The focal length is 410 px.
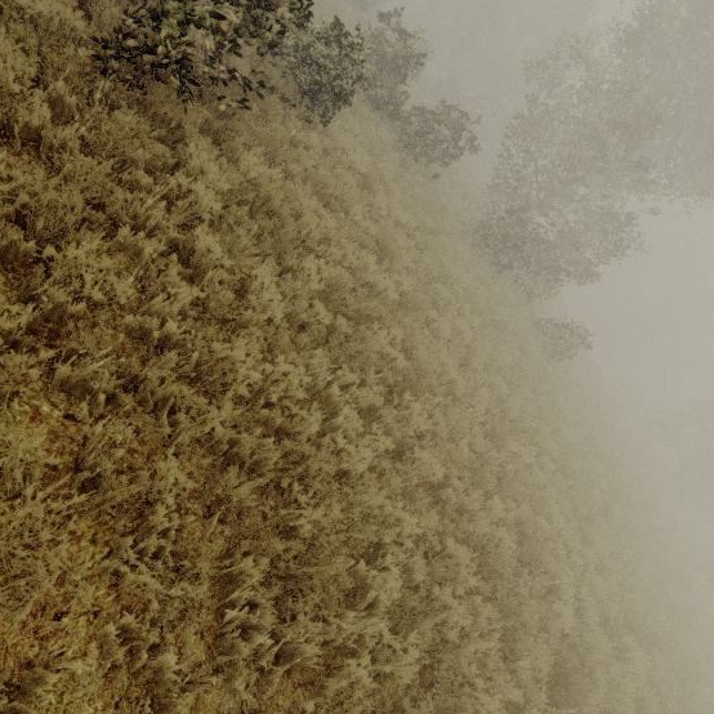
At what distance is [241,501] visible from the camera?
3890 millimetres

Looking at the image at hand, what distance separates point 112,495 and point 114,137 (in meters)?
3.83

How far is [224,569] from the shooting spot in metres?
3.51

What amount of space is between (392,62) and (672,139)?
1315 cm

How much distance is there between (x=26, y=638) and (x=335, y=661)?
2.61 m

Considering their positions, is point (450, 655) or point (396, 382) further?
point (396, 382)

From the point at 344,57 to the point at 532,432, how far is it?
34.5 ft

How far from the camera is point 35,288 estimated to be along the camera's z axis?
11.1 feet

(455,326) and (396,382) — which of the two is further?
(455,326)

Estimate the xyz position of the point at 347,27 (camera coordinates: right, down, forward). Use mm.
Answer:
(-424, -15713, 19243)

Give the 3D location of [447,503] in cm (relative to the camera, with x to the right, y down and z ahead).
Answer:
(137, 217, 616)

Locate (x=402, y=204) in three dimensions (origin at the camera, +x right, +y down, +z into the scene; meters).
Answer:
(1.47, -4.82, 12.79)

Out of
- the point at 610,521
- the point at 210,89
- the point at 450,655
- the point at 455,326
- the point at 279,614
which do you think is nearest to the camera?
the point at 279,614

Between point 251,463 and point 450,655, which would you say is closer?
point 251,463

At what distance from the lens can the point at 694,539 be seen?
29.1 meters

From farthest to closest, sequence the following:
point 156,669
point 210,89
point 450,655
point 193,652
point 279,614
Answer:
point 210,89, point 450,655, point 279,614, point 193,652, point 156,669

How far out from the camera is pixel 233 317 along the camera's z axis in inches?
197

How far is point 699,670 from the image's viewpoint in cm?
1282

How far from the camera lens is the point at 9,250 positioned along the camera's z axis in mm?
3509

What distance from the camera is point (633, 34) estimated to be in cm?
1457

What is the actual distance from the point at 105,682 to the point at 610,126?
2065 cm
